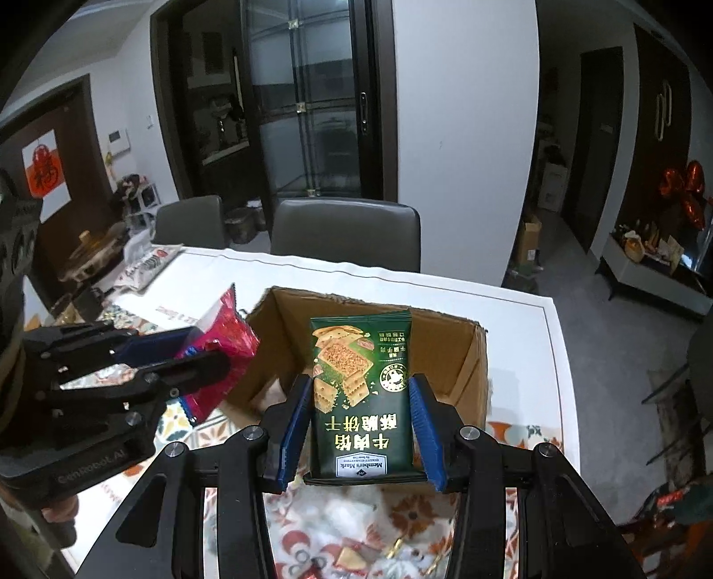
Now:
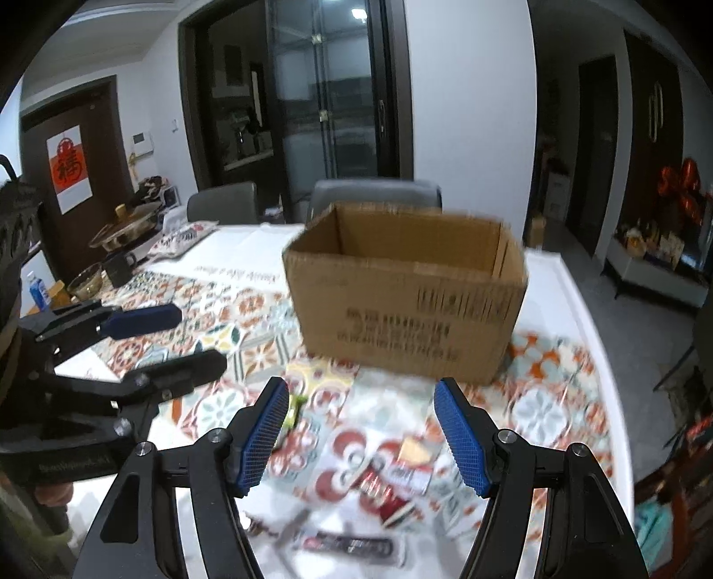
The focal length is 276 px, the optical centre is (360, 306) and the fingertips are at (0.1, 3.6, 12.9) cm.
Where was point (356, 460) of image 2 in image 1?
[302, 557]
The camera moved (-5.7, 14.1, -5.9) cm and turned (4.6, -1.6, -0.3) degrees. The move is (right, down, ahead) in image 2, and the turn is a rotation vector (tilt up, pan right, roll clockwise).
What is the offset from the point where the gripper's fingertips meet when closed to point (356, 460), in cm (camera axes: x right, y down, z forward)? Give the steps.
Same point in image 1: (302, 557)
Lens distortion: too large to triangulate
Depth ≈ 24.1 cm
Right of the camera ≈ -0.4 cm
Down from the camera ≈ 15.2 cm
From the fingertips = (right, down, depth) − fingertips = (-0.4, 15.2, 24.1) − (0.1, 3.6, 12.9) = (-0.5, 11.6, 11.2) cm
Between the fingers? no
